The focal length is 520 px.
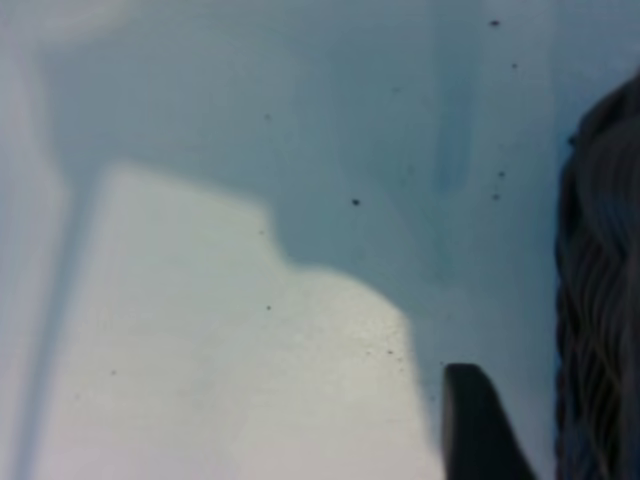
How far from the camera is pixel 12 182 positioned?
18.6 cm

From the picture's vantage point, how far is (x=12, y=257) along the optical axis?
7.74 inches

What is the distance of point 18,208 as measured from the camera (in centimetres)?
18.9
